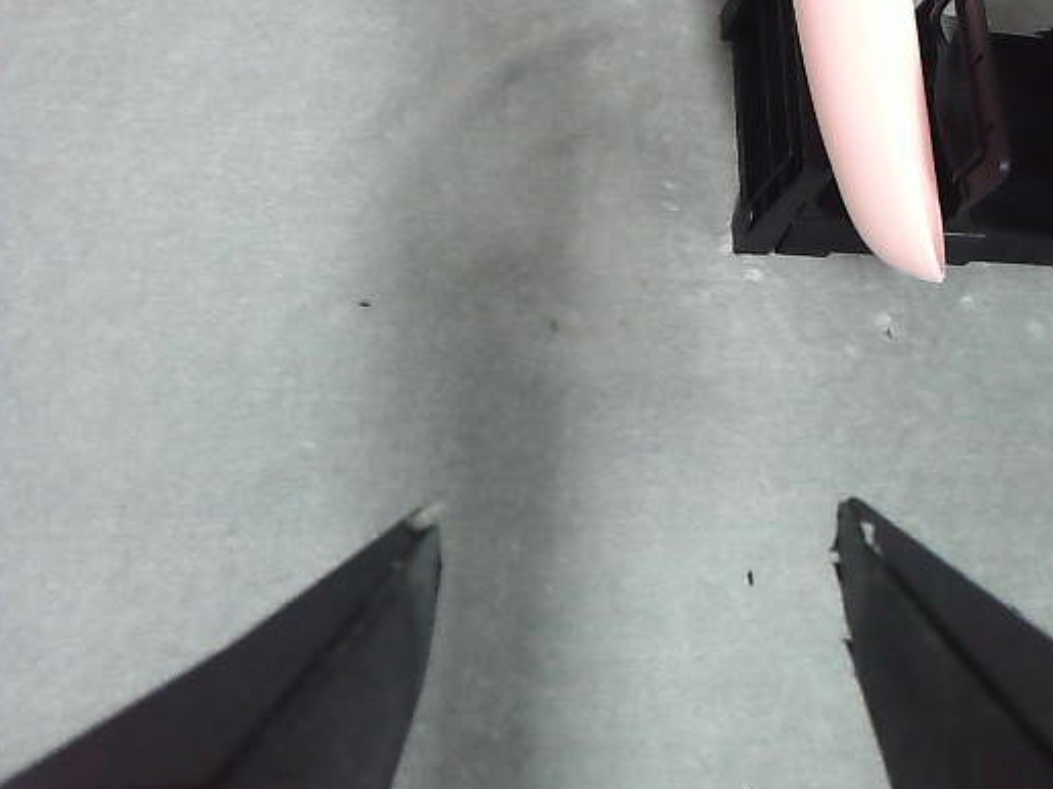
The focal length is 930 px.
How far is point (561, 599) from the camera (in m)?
0.337
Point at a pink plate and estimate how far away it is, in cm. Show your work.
Location: (855, 33)
Edges: (803, 58), (916, 41)
Span in pixels = √((916 − 803)² + (58 − 41)²) = 114 px
Actual span ≈ 3.4 cm
Depth = focal length × actual span ÷ span in pixels = 930 × 3.4 ÷ 114 = 27.7 cm
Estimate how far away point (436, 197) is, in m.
0.375
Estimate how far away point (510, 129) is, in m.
0.392
